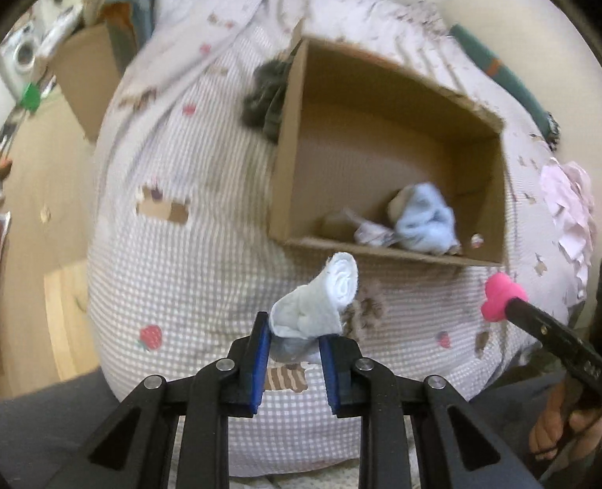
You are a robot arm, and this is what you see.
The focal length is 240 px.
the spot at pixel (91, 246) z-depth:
22.1 cm
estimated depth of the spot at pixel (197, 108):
28.6 cm
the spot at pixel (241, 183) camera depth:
26.3 cm
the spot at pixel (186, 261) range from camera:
21.8 cm
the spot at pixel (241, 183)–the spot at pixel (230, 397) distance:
23.6 cm
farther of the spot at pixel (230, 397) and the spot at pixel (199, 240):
the spot at pixel (199, 240)
